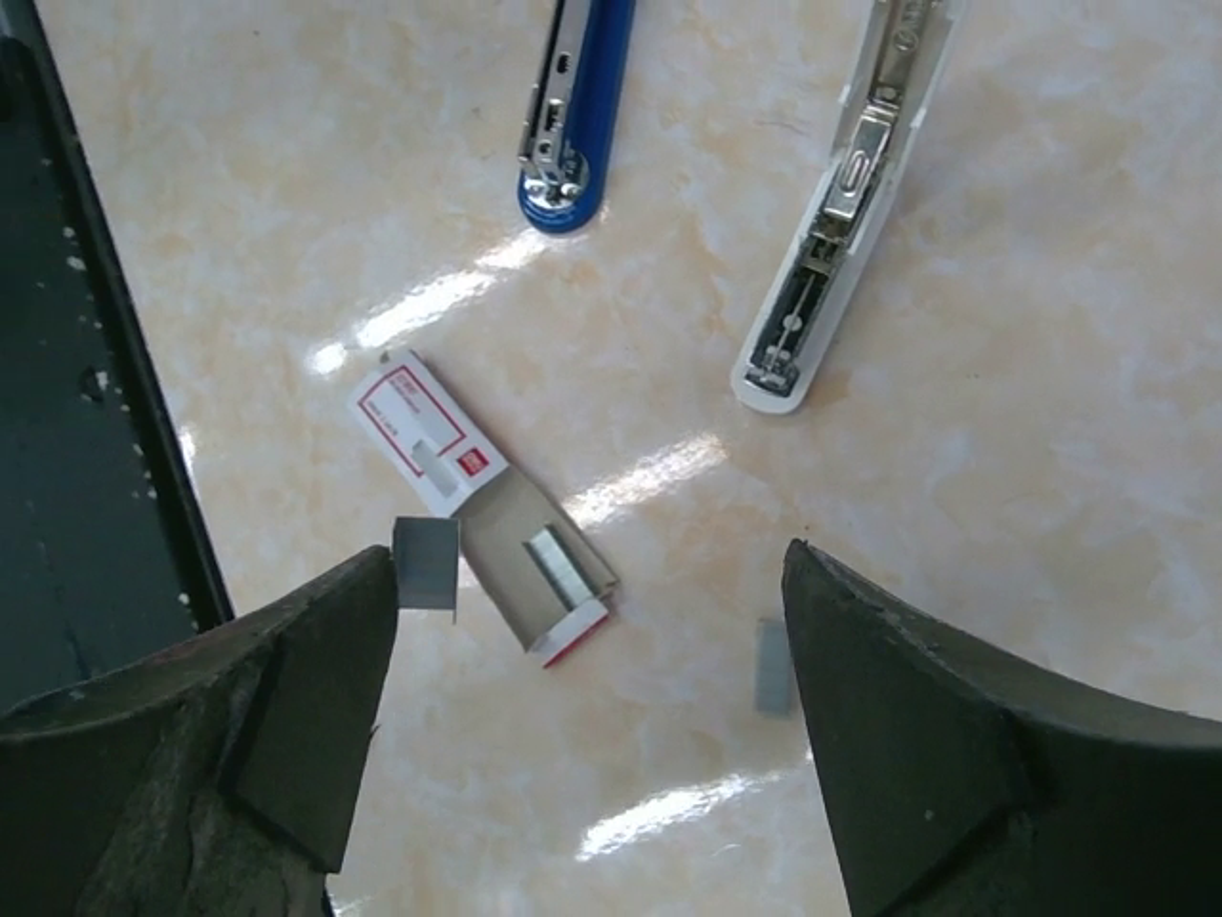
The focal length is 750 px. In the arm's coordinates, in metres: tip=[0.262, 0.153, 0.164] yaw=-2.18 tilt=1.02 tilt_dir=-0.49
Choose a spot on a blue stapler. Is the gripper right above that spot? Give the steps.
Blue stapler: at (575, 96)
Going straight down, the gripper lands at: (668, 566)
Offset right in the picture ≈ -0.033 m
Offset up in the picture ≈ 0.191 m
Picture right, in the arm's axes = (cos(yaw), sin(yaw)) = (cos(-2.18), sin(-2.18)) = (-0.572, -0.820)
Picture up, in the arm's axes = (-sin(yaw), cos(yaw)) = (0.820, -0.572)
Move = offset right · picture right + offset up · picture up = -0.033 · (-0.572, -0.820) + 0.191 · (0.820, -0.572) = (0.175, -0.082) m
Goal = tip + move = (0.262, 0.153) + (0.175, -0.082) = (0.437, 0.071) m
Distance to move = √(0.175² + (-0.082)²) = 0.193 m
Lined up (within 0.02 m)? 0.193 ≥ 0.02, so no
